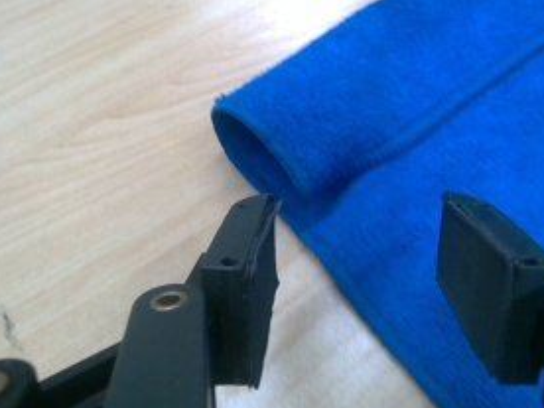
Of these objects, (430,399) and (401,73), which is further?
(401,73)

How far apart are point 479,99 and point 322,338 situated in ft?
0.364

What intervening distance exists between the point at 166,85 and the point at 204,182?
5.8 centimetres

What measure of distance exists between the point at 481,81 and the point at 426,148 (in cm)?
4.1

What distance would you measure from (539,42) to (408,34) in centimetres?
5.7

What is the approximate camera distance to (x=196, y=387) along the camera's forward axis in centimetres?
5.2

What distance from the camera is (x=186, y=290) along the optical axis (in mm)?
73

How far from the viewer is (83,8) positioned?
23.4 centimetres

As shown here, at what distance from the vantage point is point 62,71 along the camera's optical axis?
21.0 centimetres

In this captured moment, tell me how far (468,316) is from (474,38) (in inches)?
5.35

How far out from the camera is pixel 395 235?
0.454 ft

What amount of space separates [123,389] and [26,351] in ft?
0.356

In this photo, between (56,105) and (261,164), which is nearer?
(261,164)

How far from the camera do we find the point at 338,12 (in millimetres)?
204

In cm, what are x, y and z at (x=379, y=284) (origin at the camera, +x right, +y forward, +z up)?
(3.4, 13.2, -2.5)

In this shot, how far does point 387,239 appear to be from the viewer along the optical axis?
0.453 ft

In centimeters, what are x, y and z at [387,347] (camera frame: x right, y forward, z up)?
(3.4, 12.3, -4.2)

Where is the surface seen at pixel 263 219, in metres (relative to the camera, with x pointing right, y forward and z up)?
(-0.002, 0.093, -0.003)

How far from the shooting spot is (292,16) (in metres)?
0.207

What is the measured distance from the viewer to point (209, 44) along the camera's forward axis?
0.673ft

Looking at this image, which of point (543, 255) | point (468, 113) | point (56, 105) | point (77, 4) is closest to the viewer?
point (543, 255)

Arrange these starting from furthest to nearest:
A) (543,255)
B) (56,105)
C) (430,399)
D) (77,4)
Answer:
(77,4), (56,105), (430,399), (543,255)
